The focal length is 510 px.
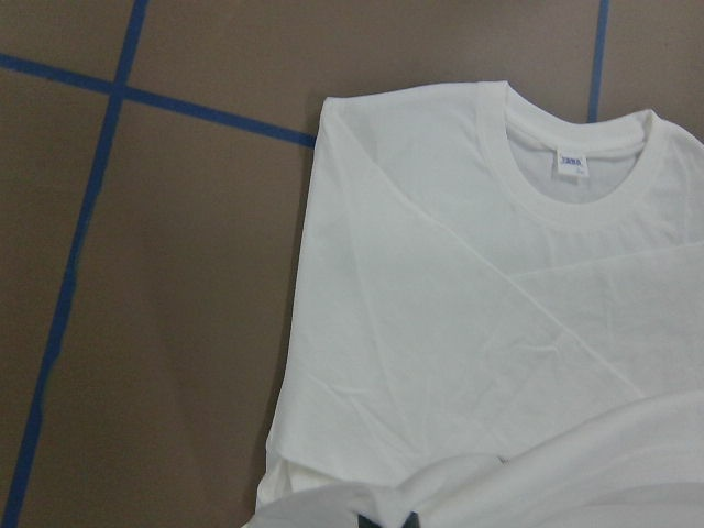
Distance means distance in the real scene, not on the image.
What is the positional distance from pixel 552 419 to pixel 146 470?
32.5cm

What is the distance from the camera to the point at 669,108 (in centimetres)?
49.1

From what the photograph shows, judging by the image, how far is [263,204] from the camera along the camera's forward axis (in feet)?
1.31

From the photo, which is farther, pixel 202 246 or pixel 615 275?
pixel 615 275

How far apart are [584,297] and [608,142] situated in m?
0.15

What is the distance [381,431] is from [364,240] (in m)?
0.15

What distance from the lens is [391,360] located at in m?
0.41

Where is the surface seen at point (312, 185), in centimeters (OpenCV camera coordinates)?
(-3.1, -6.5, 40.7)

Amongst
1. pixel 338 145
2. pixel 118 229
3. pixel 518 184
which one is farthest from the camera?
pixel 518 184

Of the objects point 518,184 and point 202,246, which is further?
point 518,184

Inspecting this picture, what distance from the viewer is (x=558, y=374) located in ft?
1.44

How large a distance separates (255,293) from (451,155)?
0.20m

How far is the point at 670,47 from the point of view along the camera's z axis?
0.50 m

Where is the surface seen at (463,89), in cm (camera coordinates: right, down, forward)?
(9.6, -15.3, 44.2)

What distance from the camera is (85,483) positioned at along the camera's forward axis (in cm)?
35.6

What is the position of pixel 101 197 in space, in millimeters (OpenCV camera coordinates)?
(-184, -51, 375)

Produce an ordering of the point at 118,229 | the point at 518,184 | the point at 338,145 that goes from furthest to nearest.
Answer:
the point at 518,184
the point at 338,145
the point at 118,229

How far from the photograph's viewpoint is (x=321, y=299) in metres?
0.40

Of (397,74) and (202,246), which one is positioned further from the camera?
(397,74)

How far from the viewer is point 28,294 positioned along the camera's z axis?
0.36 meters

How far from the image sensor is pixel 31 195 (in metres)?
0.36

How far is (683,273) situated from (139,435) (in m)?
0.48

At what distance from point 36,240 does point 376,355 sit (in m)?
0.26
